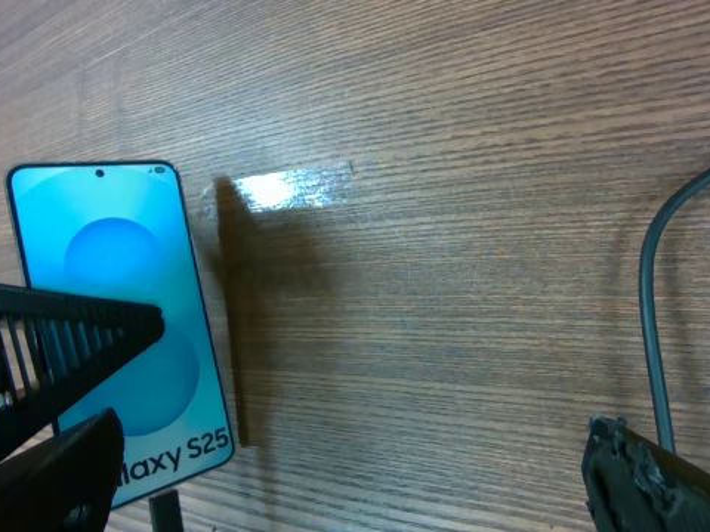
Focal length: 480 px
Depth to the surface at (561, 126), please. Relative to the camera, the surface at (561, 126) sits at a depth of 16.7 centimetres.
What distance is there between the surface at (598, 370) and the surface at (644, 384)? A string stretched from the surface at (598, 370) to the surface at (644, 384) would measure 1.4 centimetres.
which is deeper the surface at (154, 238) or the surface at (598, 370) In this photo, of the surface at (154, 238) and the surface at (598, 370), the more distant one is the surface at (154, 238).
Please identify which of the surface at (138, 284) and the surface at (528, 359) is nearest the camera. Comparing the surface at (138, 284) with the surface at (528, 359), the nearer to the camera is the surface at (528, 359).
Distance from camera: which is greater, the surface at (450, 355) or the surface at (644, 384)? Looking at the surface at (450, 355) and the surface at (644, 384), the one further back is the surface at (450, 355).
Compute the norm of the vector from the surface at (138, 284) to the surface at (561, 126). The vector from the surface at (138, 284) to the surface at (561, 126) has a length of 17.8 centimetres.
